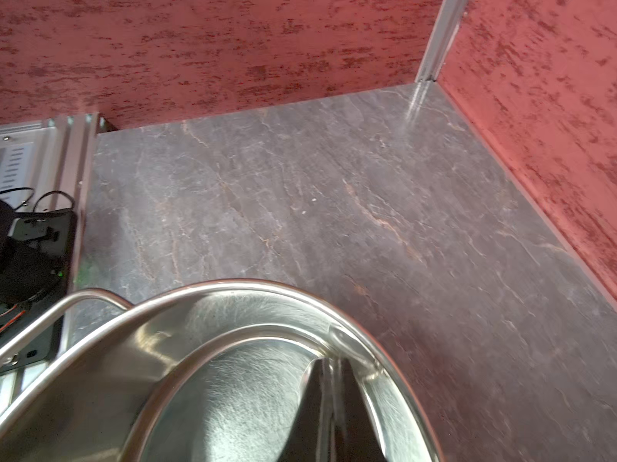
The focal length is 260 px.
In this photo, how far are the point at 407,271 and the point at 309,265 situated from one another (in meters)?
0.14

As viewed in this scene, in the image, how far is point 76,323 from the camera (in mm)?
342

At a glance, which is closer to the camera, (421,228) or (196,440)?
(196,440)

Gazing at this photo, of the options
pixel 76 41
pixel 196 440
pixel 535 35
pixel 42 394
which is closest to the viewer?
pixel 42 394

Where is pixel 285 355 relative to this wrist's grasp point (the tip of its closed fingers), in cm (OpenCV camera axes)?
(-3.4, 9.1, 22.5)

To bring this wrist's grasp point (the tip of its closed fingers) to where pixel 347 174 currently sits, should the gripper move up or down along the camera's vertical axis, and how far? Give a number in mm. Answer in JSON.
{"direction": "up", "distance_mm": 143}

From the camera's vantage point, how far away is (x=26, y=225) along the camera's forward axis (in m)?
0.39

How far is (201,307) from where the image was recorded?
21.2 centimetres

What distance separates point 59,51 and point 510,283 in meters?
0.77

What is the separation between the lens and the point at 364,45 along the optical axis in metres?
0.54

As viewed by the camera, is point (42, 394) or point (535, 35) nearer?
point (42, 394)

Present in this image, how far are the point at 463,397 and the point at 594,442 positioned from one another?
15.0cm

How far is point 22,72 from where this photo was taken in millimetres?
442

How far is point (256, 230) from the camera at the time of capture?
0.40 metres

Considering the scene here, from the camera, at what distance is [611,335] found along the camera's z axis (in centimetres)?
32.7

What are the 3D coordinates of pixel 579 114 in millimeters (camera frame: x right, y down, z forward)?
(412, -165, 358)

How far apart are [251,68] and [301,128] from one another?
15.3 centimetres

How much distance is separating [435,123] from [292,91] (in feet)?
1.05

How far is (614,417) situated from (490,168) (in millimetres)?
366

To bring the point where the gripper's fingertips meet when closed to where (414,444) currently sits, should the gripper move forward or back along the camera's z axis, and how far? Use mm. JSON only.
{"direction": "forward", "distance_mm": 61}

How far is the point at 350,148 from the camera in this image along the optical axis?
1.588ft

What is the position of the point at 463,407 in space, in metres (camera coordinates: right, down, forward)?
(0.183, 0.193, 0.294)

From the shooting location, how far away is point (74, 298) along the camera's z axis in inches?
7.10

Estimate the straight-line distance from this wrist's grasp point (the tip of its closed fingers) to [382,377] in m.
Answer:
0.09

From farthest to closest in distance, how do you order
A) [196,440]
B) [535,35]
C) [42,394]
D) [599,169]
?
[535,35] > [599,169] > [196,440] > [42,394]

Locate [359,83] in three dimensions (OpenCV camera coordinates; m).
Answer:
(0.126, -0.333, 0.613)

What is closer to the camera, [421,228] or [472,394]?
[472,394]
